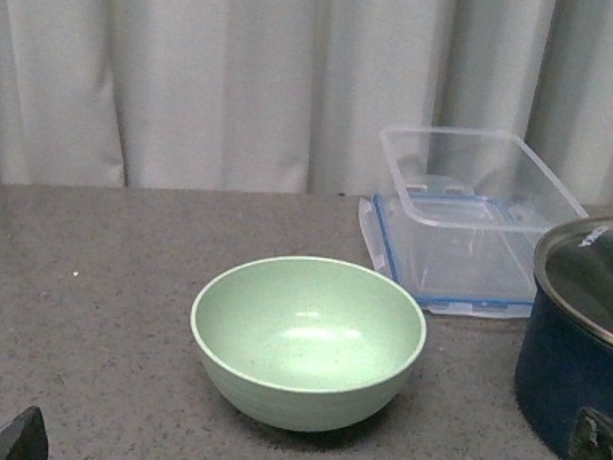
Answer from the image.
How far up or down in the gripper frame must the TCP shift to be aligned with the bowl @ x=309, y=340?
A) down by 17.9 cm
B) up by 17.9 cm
A
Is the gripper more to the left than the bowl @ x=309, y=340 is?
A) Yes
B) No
A
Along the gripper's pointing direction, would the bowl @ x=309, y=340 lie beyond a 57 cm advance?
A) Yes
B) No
B
